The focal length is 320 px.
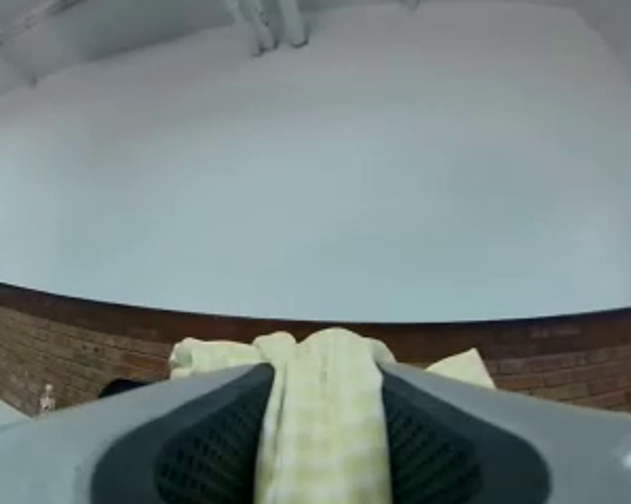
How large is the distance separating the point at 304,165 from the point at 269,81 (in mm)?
562

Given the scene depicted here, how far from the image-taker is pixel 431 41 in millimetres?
1369

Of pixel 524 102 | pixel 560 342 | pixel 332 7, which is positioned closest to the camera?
pixel 560 342

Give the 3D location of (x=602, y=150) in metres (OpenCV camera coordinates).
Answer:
(1.270, -0.414, 1.071)

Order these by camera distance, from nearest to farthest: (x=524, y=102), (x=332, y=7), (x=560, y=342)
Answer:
(x=560, y=342) → (x=524, y=102) → (x=332, y=7)

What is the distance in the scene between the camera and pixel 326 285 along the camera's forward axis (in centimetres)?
114.0

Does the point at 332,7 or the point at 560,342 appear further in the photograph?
the point at 332,7

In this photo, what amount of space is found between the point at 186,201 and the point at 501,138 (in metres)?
1.39

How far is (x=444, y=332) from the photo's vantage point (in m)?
1.12

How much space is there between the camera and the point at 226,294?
1.20 meters

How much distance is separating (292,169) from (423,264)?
2.124ft

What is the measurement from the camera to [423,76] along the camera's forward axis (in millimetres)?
1314

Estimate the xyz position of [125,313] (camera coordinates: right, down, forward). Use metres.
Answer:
(-0.886, 0.302, 1.372)

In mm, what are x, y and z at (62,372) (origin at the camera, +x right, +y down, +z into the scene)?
(-1274, 641, 1345)

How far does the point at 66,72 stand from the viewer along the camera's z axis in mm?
1906

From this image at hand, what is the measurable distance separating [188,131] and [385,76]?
1001mm

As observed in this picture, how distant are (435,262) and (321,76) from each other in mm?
1028

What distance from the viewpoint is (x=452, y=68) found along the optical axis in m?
1.30

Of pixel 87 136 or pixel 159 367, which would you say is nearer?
pixel 159 367

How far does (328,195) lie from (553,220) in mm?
891

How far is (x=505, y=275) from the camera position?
3.398 ft

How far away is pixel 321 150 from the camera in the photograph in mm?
1291
